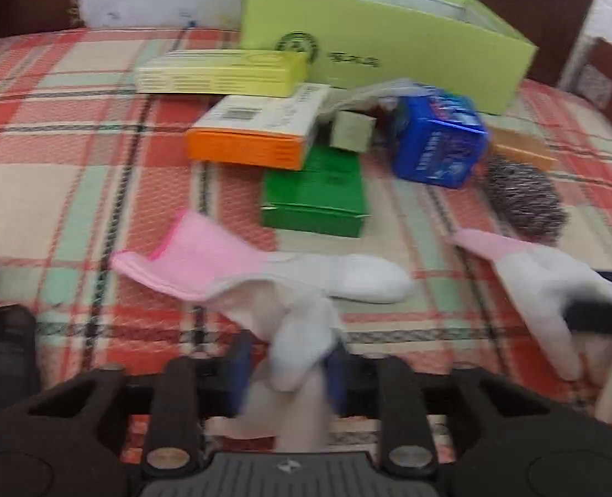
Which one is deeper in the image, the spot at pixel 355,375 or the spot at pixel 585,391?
The spot at pixel 585,391.
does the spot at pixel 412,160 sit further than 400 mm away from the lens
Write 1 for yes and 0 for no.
0
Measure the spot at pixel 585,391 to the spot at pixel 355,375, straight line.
187 mm.
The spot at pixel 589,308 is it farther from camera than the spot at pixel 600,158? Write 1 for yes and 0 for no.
0
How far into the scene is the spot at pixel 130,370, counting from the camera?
160 mm.
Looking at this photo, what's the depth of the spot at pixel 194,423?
71 mm.
